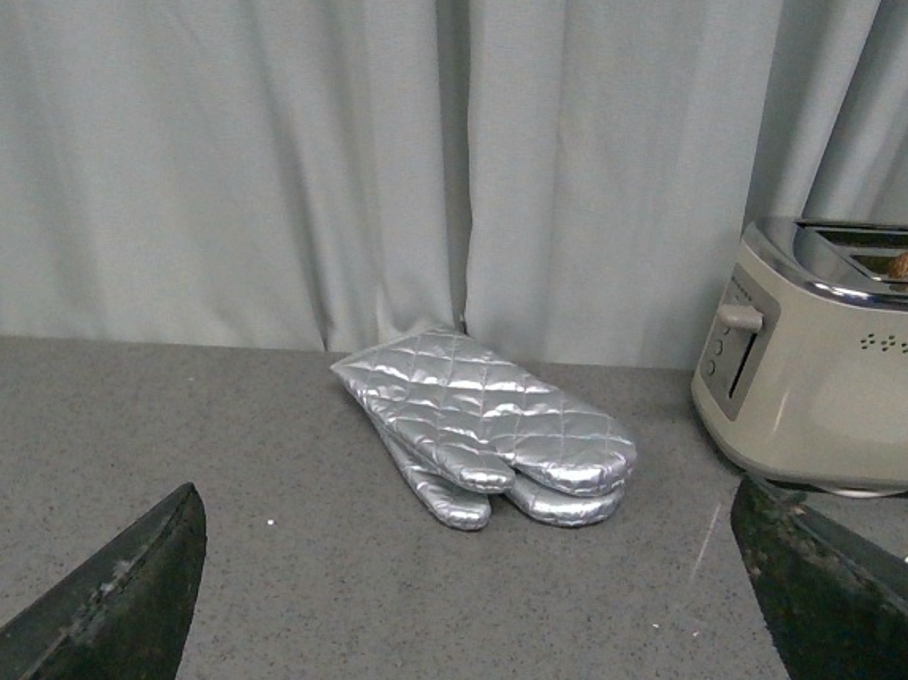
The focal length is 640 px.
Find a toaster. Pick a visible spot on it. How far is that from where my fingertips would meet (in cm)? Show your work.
Where the fingertips would meet: pixel (466, 496), depth ≈ 10.2 cm
Toaster: pixel (802, 373), depth ≈ 47.4 cm
Forward = object depth − fingertip depth = 47.4 − 10.2 = 37.2 cm
Right of the fingertips ≈ 29.2 cm
Down from the fingertips ≈ -2.5 cm
Straight-line distance = √(forward² + right² + down²) = √(37.2² + 29.2² + (-2.5)²) = 47.4 cm
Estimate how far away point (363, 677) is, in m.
0.381
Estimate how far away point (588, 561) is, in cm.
46.4
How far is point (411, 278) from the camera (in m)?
0.651
